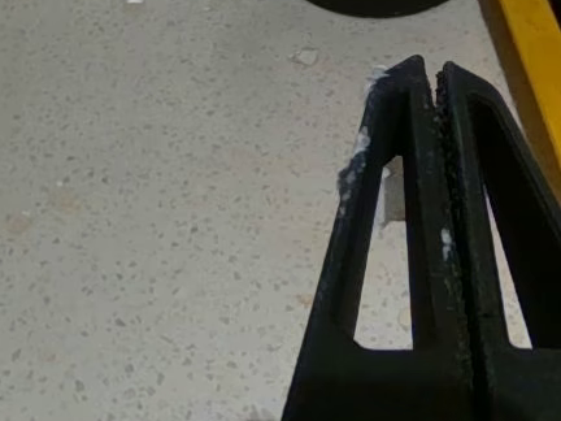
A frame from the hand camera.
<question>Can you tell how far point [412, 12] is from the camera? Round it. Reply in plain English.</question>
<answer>The photo places point [412, 12] at a depth of 48cm.</answer>
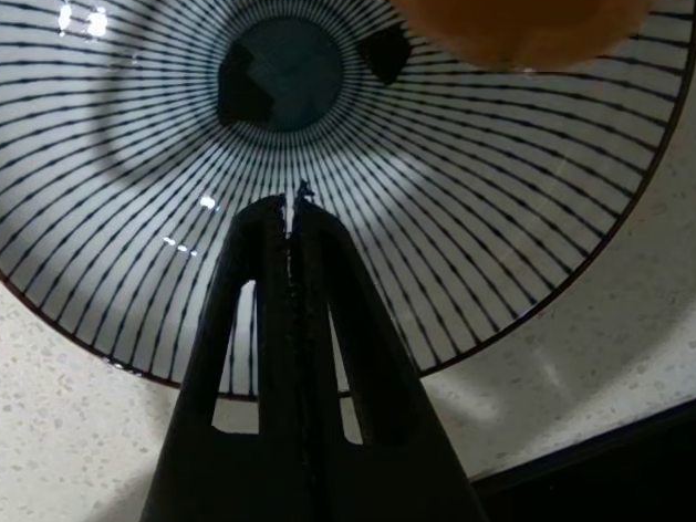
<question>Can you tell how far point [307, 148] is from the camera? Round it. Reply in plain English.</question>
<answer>The photo places point [307, 148] at a depth of 20cm.</answer>
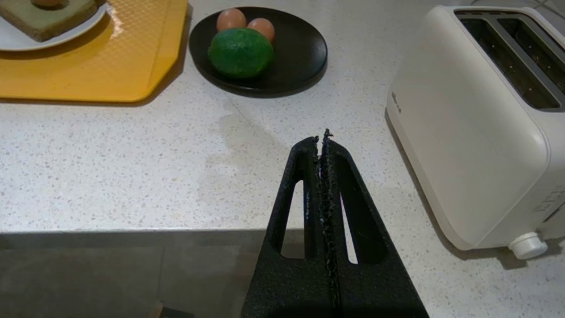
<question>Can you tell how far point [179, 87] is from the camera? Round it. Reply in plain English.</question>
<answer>The photo places point [179, 87] at a depth of 49cm.</answer>
